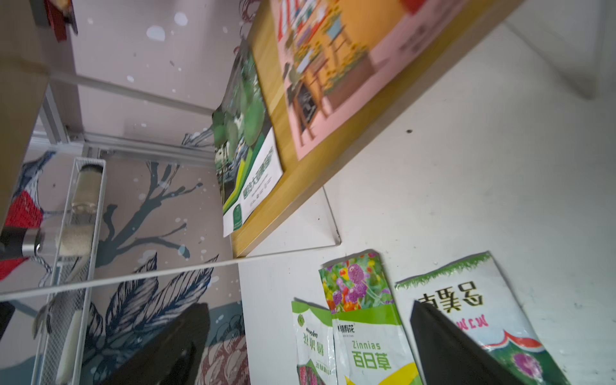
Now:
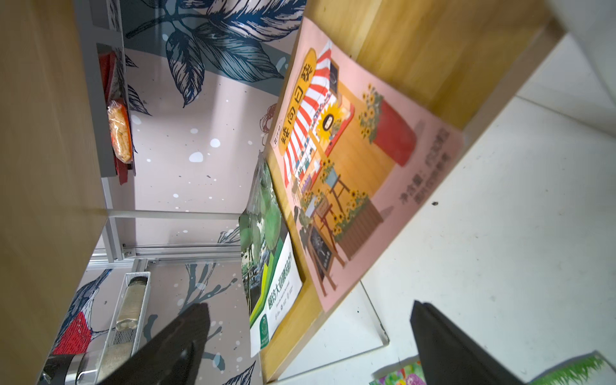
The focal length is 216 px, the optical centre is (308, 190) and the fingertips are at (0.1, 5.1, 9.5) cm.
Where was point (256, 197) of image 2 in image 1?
[235, 91]
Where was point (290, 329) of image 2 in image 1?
[265, 213]
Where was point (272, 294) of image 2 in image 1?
[248, 186]
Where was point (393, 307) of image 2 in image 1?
[350, 215]
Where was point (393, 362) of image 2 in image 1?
[340, 257]
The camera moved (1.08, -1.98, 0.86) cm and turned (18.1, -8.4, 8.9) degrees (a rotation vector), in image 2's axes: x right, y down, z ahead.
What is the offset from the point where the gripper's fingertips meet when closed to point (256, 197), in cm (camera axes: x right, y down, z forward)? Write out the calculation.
In image 1: (235, 91)
Lens distortion: small, but non-square pixels can throw off triangulation
Depth ≈ 26.7 cm
Right of the camera = (x − centre x) × depth / focal length = (256 − 308) × 26.7 / 216 = -6.4 cm
Down from the camera = (y − centre y) × depth / focal length = (197 − 190) × 26.7 / 216 = 0.9 cm
Offset = (right, down, depth) − fingertips = (-6.4, 0.9, 26.7) − (0.1, 5.1, 9.5) = (-6.5, -4.2, 17.2) cm
If I closed now, would that point be between the fingertips? no
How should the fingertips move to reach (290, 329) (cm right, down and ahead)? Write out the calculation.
In image 1: (265, 213)
Lens distortion: small, but non-square pixels can throw off triangulation
Depth ≈ 16.5 cm
Right of the camera ≈ -1.4 cm
Down from the camera ≈ 9.9 cm
Offset = (right, down, depth) − fingertips = (-1.4, 9.9, 16.5) − (0.1, 5.1, 9.5) = (-1.5, 4.8, 7.0) cm
If I closed now, would that point be between the fingertips? no
